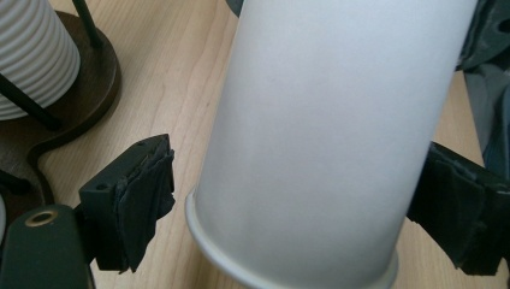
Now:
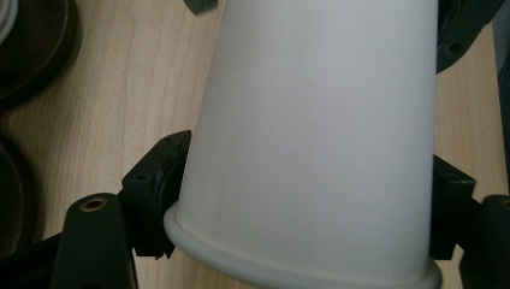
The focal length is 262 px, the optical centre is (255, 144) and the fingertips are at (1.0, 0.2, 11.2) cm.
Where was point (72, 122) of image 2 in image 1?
[99, 165]
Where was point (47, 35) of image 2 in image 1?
[95, 94]
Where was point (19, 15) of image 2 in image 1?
[78, 78]
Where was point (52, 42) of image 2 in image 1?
[97, 100]
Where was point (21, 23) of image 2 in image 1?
[77, 84]
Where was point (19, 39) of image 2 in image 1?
[74, 95]
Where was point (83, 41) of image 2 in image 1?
[120, 101]
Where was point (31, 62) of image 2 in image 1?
[78, 113]
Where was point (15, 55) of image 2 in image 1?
[66, 108]
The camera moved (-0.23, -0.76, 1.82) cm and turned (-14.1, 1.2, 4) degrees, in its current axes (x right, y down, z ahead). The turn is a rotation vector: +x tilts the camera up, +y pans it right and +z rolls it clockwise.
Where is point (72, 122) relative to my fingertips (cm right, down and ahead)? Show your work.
Match in image 1: (99, 165)
Lens distortion: small
Without the rotation = (99, 165) rotated by (14.1, -1.2, -4) degrees = (90, 111)
Shift in x = 90 - 72 = 18 px
Pixels from centre = 90 - 255 = -165 px
Depth = (focal length * move right - pixels from centre * move ahead) / shift = (262 * (-0.23) - (-165) * 1.82) / 18 = (-60.26 - (-300.3)) / 18 = 240.04 / 18 = 13.3 cm
Right of the camera = (x - centre x) * depth / focal length = (72 - 255) * 13.3 / 262 = -9.3 cm
Down from the camera = (y - centre y) * depth / focal length = (122 - 144) * 13.3 / 262 = -1.1 cm
From the fingertips = (right, down, depth) - fingertips = (-9.3, -1.1, 13.3) - (1.0, 0.2, 11.2) = (-10.3, -1.3, 2.1) cm
Would the fingertips close on that exact spot? no
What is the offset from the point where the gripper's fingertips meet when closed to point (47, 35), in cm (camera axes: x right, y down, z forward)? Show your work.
Match in image 1: (95, 94)
Lens distortion: small
Without the rotation = (95, 94) rotated by (14.1, -1.2, -4) degrees = (69, 34)
Shift in x = 69 - 47 = 22 px
Pixels from centre = 69 - 255 = -186 px
Depth = (focal length * move right - pixels from centre * move ahead) / shift = (262 * (-0.23) - (-186) * 1.82) / 22 = (-60.26 - (-338.52)) / 22 = 278.26 / 22 = 12.6 cm
Right of the camera = (x - centre x) * depth / focal length = (47 - 255) * 12.6 / 262 = -10.0 cm
Down from the camera = (y - centre y) * depth / focal length = (35 - 144) * 12.6 / 262 = -5.2 cm
From the fingertips = (right, down, depth) - fingertips = (-10.0, -5.2, 12.6) - (1.0, 0.2, 11.2) = (-11.0, -5.4, 1.4) cm
Would the fingertips close on that exact spot? no
